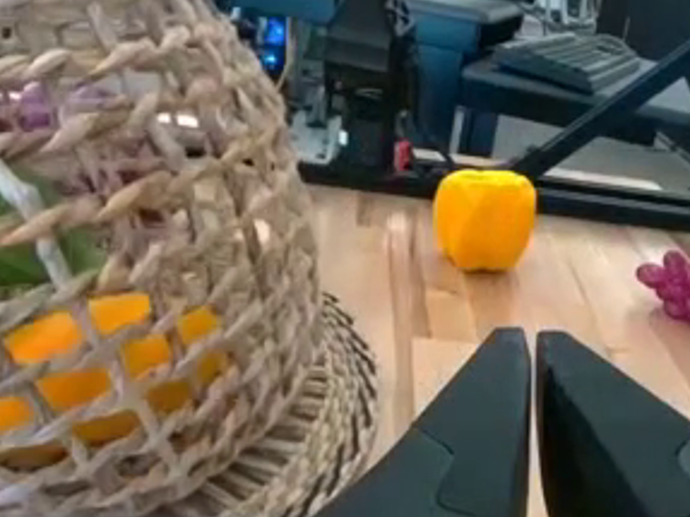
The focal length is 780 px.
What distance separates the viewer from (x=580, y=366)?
0.287 ft

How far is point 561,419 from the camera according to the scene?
83 millimetres

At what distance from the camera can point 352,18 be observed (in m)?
0.631

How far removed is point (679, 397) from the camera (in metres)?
0.383

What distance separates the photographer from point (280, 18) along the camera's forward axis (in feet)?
3.190

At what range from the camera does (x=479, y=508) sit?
59 millimetres

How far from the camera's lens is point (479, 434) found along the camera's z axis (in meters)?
0.072
